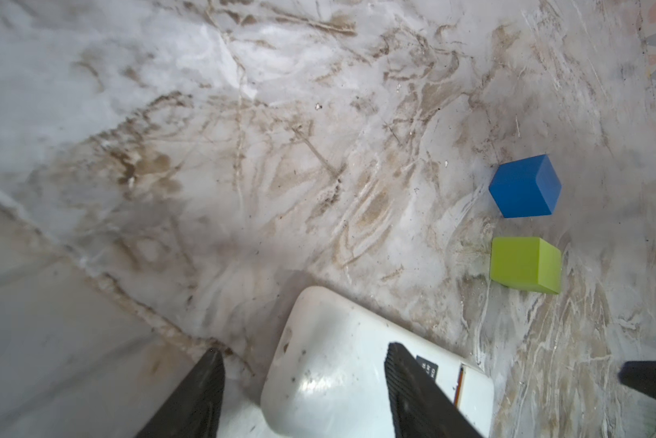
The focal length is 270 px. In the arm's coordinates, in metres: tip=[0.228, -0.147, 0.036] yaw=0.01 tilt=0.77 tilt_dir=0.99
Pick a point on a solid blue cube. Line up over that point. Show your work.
Solid blue cube: at (524, 188)
Where the gripper would land: (276, 345)
Error right in the image ≈ 0.178 m
Error up in the image ≈ 0.076 m
Image right, in the arm's axes = (cos(yaw), sin(yaw)) = (cos(0.01), sin(0.01)) = (1.000, 0.010)
Image up, in the arm's axes = (-sin(yaw), cos(yaw)) = (-0.010, 1.000)
Move = error right · image right + error up · image up = 0.178 · (1.000, 0.010) + 0.076 · (-0.010, 1.000) = (0.177, 0.078) m
Target = tip + move = (0.228, -0.147) + (0.177, 0.078) = (0.405, -0.069) m
Length of the move = √(0.177² + 0.078²) = 0.193 m
Lined up before moving (within 0.02 m)? 0.193 ≥ 0.02, so no
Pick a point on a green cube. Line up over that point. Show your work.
Green cube: at (526, 262)
Where the gripper would land: (276, 345)
Error right in the image ≈ 0.171 m
Error up in the image ≈ 0.028 m
Image right, in the arm's axes = (cos(yaw), sin(yaw)) = (cos(0.01), sin(0.01)) = (1.000, 0.010)
Image up, in the arm's axes = (-sin(yaw), cos(yaw)) = (-0.010, 1.000)
Move = error right · image right + error up · image up = 0.171 · (1.000, 0.010) + 0.028 · (-0.010, 1.000) = (0.171, 0.030) m
Target = tip + move = (0.228, -0.147) + (0.171, 0.030) = (0.399, -0.117) m
Length of the move = √(0.171² + 0.030²) = 0.174 m
Lined up before moving (within 0.02 m)? 0.174 ≥ 0.02, so no
